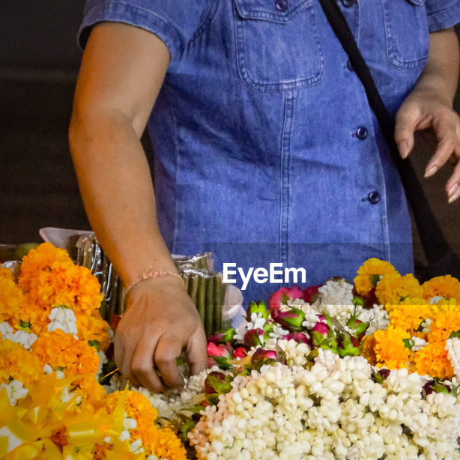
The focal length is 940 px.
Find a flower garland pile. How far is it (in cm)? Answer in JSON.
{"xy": [323, 431], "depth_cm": 112.3}
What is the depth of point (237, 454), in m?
1.107
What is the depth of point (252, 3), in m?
1.575
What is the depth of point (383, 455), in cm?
111.9
